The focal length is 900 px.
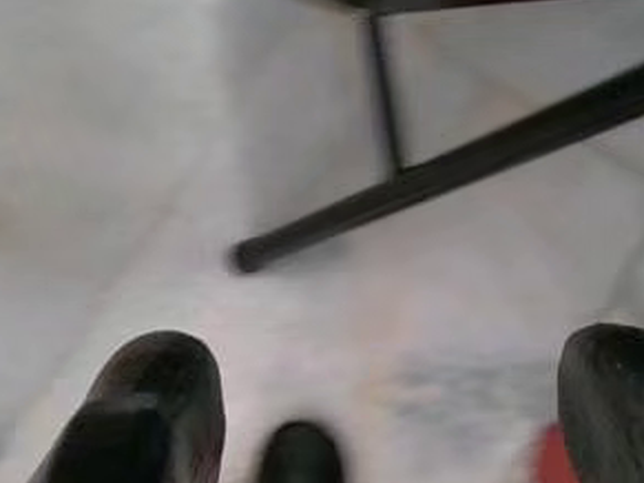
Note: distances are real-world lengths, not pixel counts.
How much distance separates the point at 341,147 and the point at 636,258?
0.773ft

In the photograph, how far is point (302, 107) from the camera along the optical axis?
675 mm

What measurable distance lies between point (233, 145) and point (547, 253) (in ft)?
0.812

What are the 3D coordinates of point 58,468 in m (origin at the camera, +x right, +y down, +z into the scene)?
(-0.020, 0.017, 0.065)

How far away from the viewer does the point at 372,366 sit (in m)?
0.652

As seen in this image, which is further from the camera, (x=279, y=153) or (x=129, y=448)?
(x=279, y=153)

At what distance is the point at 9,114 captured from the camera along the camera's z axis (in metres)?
0.668

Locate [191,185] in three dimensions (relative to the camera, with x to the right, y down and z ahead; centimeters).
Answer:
(-9.7, -4.1, 66.4)

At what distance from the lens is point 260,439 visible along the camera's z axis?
0.641 meters

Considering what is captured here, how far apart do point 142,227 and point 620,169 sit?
36.1 centimetres

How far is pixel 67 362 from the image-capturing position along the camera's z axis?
642 mm

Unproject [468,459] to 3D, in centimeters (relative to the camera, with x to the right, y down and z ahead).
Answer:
(10.6, 16.0, 64.6)

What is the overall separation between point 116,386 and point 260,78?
2.014 ft

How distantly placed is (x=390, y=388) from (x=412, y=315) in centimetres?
5.6

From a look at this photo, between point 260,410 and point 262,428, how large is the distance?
0.042 ft

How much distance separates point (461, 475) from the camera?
644mm

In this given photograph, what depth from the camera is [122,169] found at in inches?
26.15

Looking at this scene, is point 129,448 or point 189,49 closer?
point 129,448

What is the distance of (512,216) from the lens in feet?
2.206

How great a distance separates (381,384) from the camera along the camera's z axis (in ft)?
2.134
